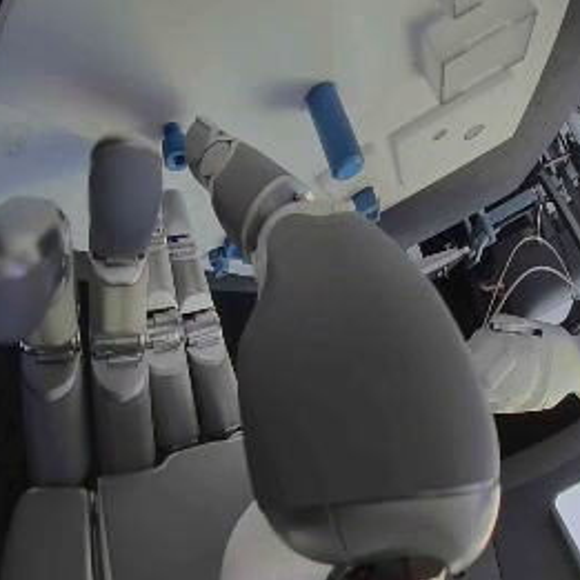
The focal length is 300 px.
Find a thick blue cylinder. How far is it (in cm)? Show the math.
Pixel: (341, 147)
Edge pixels: (317, 87), (352, 176)
Apparent span = √((352 - 317)² + (176 - 87)²) = 96 px
Physical span ≈ 4.0 cm
Distance from the camera = focal length × physical span / apparent span = 300 × 4.0 / 96 = 12.5 cm
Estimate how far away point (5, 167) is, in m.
0.12
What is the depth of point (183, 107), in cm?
13.1
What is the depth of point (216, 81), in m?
0.12
